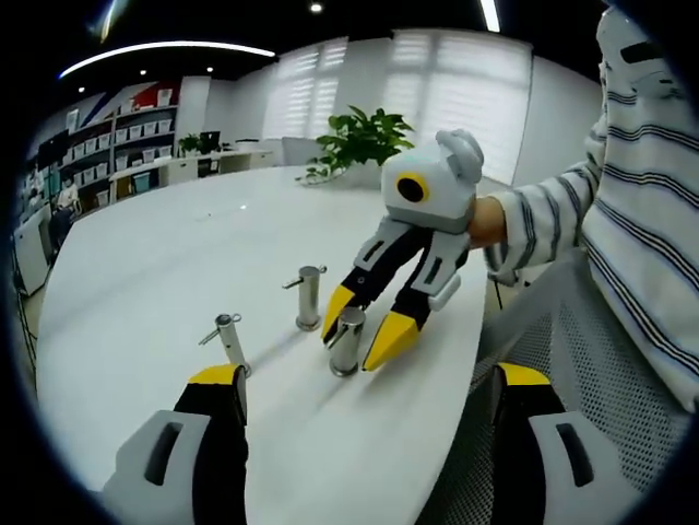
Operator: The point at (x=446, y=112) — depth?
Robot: 194.6 cm.
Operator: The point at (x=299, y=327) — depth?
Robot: 22.7 cm.
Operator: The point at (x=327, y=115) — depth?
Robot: 266.6 cm.
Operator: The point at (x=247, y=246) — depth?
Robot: 35.4 cm.
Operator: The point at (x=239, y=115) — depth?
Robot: 356.5 cm.
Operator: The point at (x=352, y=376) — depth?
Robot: 18.9 cm.
